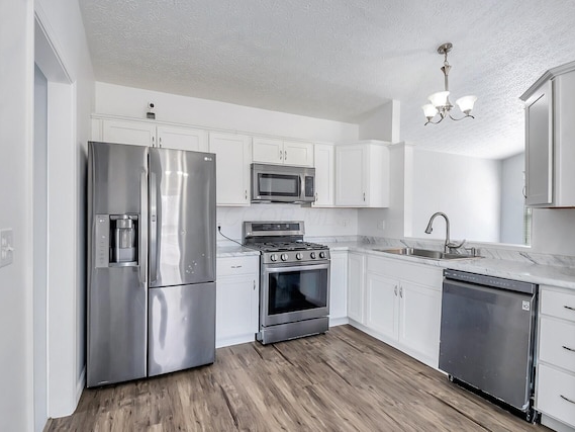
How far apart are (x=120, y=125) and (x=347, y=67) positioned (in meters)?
2.23

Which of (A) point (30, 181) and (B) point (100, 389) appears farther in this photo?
(B) point (100, 389)

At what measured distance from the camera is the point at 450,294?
7.70ft

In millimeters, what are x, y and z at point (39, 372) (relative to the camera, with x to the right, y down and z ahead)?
(-1563, 989, 1901)

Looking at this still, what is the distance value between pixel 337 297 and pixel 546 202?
2.18 m

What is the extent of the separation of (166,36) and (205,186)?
3.95 feet

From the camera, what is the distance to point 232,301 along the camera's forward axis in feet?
9.81

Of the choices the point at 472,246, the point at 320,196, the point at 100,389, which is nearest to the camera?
the point at 100,389

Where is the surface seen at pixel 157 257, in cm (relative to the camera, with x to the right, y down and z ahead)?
(-103, 33, 238)

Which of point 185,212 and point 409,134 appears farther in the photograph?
point 409,134

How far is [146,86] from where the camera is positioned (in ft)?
10.6

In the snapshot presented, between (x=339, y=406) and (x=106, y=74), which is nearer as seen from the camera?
(x=339, y=406)

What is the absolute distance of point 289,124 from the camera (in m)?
4.05

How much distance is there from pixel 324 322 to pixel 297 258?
802mm

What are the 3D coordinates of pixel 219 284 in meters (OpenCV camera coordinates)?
(-0.66, 0.67, 2.93)

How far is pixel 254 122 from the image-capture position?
3829mm

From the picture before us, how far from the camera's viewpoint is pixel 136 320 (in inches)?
91.0

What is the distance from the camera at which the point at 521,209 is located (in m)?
6.96

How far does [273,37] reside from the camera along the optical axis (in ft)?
7.87

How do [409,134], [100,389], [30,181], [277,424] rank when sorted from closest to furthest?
[30,181] → [277,424] → [100,389] → [409,134]

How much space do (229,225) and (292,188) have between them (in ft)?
2.84

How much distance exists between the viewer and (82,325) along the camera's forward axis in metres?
2.21

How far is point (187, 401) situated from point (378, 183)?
9.76ft
